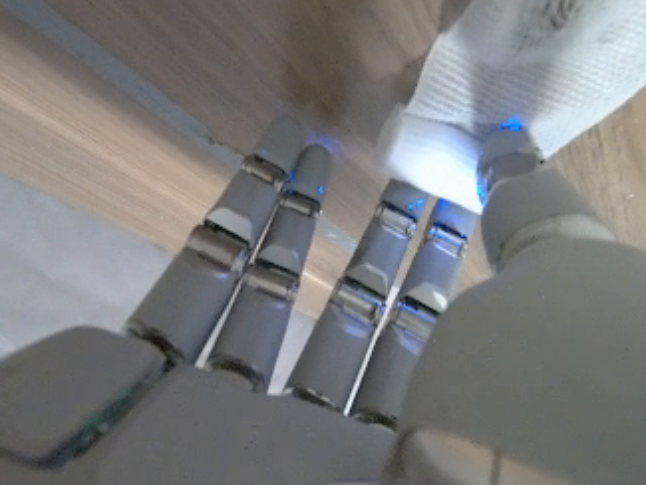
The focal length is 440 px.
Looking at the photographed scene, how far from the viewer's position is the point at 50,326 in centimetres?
38.5

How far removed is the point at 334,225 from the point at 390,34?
0.149 m

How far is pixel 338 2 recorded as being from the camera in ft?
0.381

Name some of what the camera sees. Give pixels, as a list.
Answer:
- bandage (583,4)

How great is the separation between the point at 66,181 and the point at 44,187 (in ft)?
0.176

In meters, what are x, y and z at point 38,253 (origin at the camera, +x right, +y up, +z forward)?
(-0.244, -0.011, 0.386)

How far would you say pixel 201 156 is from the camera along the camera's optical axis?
225 millimetres

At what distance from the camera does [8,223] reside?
0.371 m

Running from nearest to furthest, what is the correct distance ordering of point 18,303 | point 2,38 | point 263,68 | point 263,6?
1. point 263,6
2. point 263,68
3. point 2,38
4. point 18,303

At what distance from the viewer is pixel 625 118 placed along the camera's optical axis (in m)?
0.123

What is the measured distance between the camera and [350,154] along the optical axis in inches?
7.15

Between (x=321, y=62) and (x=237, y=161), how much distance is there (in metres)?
0.093

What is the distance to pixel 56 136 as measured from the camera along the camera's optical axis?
10.10 inches

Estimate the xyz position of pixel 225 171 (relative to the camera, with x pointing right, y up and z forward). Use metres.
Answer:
(-0.050, 0.033, 0.236)

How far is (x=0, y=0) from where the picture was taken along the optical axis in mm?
157

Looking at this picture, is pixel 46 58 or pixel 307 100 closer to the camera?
pixel 307 100

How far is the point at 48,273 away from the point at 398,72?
1.228 feet

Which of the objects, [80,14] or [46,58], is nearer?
[80,14]
